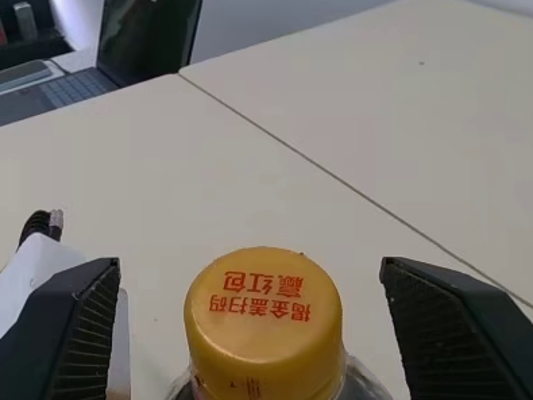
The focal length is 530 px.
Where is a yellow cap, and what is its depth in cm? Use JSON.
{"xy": [263, 312], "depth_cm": 9.3}
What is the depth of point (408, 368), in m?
0.09
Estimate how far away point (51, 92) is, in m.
0.98
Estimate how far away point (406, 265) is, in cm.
9.5
